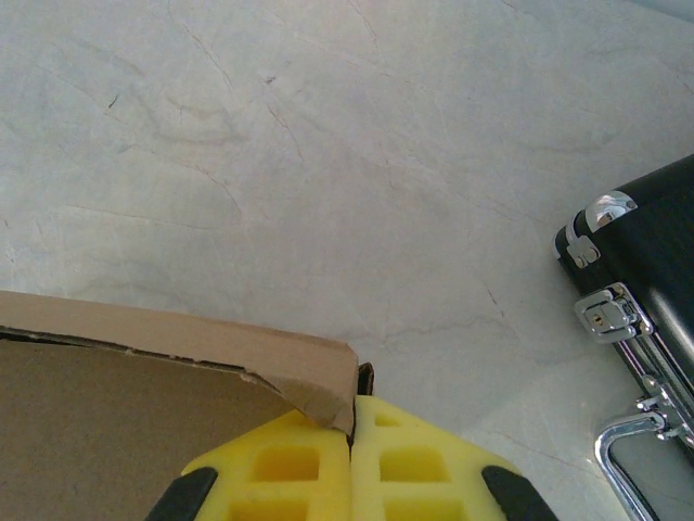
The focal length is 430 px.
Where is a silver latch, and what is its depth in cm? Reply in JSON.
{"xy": [611, 314], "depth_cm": 20.2}
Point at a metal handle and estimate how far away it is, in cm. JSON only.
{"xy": [646, 422], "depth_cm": 19.8}
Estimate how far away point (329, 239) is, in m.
0.263
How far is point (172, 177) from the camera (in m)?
0.281
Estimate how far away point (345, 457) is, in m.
0.067
